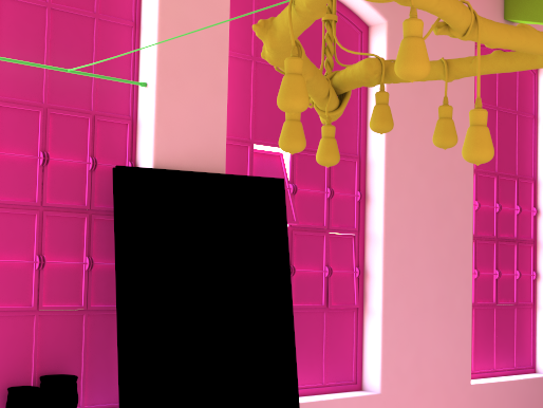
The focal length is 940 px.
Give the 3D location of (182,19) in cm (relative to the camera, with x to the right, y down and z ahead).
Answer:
(-55, -115, 591)

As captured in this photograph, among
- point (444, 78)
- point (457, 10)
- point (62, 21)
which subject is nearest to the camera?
point (457, 10)

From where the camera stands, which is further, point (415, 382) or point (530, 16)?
point (530, 16)

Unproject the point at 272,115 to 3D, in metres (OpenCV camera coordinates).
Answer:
(0.01, -0.62, 6.65)

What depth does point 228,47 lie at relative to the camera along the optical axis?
6148 millimetres

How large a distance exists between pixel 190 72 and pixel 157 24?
1.16 feet

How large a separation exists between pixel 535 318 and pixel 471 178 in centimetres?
174

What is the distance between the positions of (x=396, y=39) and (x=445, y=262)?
1816mm

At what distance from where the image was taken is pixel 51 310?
5.50 metres

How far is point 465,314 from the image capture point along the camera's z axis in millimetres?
7622

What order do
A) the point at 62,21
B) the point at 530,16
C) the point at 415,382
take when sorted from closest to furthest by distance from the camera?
the point at 62,21, the point at 415,382, the point at 530,16

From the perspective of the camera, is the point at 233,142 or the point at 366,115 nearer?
the point at 233,142

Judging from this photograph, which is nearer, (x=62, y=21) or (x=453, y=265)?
(x=62, y=21)

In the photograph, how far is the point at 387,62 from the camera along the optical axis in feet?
12.8

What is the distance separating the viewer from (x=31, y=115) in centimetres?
548

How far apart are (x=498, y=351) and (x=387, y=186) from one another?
2192 mm

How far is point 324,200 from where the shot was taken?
22.8 ft

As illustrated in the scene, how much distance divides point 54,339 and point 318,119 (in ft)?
8.43

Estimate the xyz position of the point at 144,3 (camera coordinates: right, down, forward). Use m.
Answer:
(-0.79, -1.25, 5.94)

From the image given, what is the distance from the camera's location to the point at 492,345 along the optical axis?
820 cm

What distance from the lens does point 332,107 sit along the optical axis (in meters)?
4.09

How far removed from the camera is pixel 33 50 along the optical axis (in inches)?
217

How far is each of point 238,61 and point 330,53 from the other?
239cm
